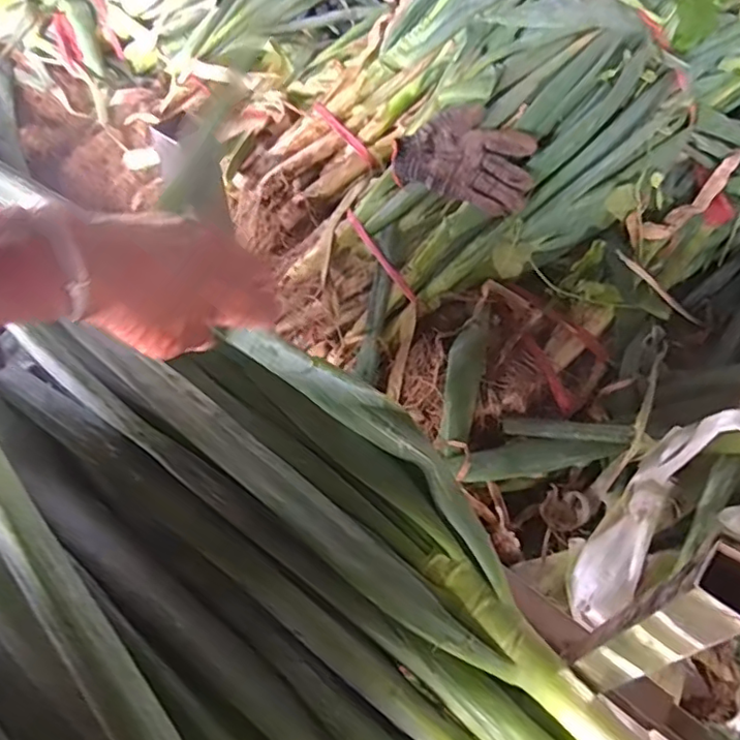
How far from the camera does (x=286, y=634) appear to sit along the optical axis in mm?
368

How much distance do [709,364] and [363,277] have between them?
0.447m

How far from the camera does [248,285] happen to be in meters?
0.328

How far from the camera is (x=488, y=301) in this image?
746 millimetres

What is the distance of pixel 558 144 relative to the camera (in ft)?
2.361

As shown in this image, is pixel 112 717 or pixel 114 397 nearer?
pixel 112 717

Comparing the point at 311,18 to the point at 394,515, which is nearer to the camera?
the point at 394,515

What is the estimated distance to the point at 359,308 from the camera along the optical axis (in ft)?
2.482

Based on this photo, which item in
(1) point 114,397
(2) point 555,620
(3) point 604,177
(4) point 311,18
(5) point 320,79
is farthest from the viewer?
(4) point 311,18

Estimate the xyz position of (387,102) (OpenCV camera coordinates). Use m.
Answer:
(0.025, -0.386, 0.863)

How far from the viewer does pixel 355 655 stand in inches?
14.46

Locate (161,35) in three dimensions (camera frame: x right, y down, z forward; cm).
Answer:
(-34.3, -55.1, 98.5)

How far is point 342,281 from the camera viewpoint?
757 millimetres

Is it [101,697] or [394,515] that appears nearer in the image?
[101,697]

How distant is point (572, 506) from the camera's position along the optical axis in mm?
692

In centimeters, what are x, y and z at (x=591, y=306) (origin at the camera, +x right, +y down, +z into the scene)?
(28.6, -8.2, 77.0)

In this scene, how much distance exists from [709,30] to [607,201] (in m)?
0.253

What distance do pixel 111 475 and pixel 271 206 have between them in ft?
1.772

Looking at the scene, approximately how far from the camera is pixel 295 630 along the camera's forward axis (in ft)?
1.206

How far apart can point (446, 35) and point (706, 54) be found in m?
0.343

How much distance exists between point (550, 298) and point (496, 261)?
0.102 m

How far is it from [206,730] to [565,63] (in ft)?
2.602

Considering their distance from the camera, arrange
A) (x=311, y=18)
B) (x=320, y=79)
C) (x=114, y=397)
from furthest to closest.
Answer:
(x=311, y=18) → (x=320, y=79) → (x=114, y=397)
